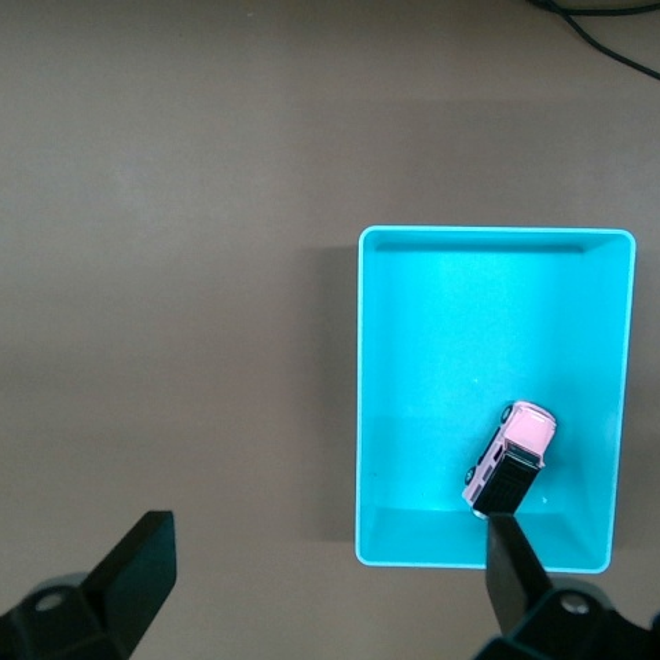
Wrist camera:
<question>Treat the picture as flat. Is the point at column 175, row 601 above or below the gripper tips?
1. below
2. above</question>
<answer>1</answer>
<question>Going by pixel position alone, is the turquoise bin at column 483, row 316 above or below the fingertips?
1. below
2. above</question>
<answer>2</answer>
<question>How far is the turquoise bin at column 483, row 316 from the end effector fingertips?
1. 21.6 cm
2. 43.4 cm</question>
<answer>2</answer>
